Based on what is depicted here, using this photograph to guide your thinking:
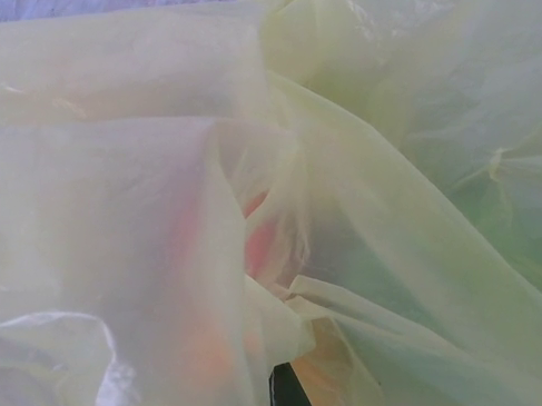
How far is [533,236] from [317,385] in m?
0.103

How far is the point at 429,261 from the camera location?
0.180 meters

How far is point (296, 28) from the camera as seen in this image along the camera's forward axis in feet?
0.765

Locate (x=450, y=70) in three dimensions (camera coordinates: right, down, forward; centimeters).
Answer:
(8.3, -6.1, 20.5)

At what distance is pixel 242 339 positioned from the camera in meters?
0.086

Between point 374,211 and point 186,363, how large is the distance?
0.126m

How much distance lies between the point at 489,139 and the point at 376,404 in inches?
4.73

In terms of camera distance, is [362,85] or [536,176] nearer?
[536,176]

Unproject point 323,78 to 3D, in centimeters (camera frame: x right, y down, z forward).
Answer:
(2.7, -6.6, 23.3)

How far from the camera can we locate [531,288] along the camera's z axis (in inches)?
6.49

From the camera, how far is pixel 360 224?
0.619 feet

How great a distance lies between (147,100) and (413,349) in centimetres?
14.1

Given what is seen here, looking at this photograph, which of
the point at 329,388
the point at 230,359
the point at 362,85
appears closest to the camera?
the point at 230,359

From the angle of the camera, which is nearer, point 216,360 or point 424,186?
point 216,360

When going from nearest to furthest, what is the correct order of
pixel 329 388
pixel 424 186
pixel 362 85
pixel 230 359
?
1. pixel 230 359
2. pixel 329 388
3. pixel 424 186
4. pixel 362 85

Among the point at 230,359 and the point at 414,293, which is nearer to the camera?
the point at 230,359

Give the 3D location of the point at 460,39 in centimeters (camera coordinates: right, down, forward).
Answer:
(8.8, -7.6, 20.7)

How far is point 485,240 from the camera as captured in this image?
179 millimetres

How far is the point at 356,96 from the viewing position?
22.6cm

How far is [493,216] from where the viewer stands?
18.2cm

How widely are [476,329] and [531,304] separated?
0.071 ft

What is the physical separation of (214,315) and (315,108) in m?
0.141

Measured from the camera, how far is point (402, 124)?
212 mm
